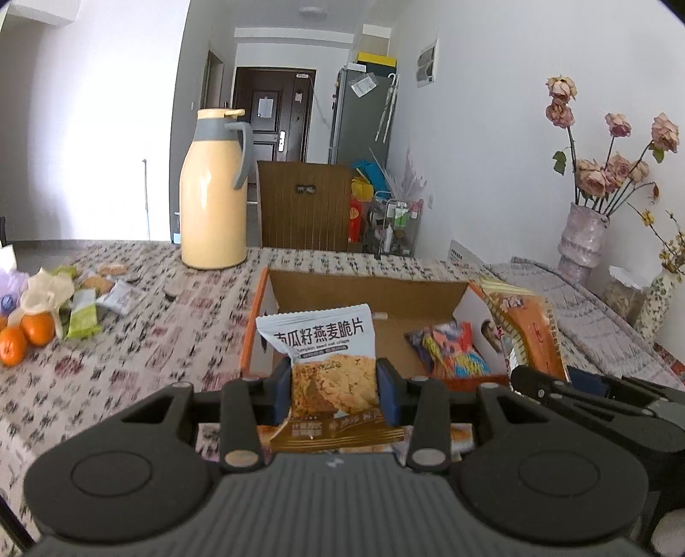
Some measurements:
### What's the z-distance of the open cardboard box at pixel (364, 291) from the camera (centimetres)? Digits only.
48.2

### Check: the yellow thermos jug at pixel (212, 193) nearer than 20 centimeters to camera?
no

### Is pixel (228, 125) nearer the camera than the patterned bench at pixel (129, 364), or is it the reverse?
patterned bench at pixel (129, 364)

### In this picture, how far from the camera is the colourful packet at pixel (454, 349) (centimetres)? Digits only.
38.3

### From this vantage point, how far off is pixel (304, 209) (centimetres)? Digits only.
124.4

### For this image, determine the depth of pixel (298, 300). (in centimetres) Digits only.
47.6

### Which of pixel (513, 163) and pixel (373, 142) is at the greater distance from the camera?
pixel (373, 142)

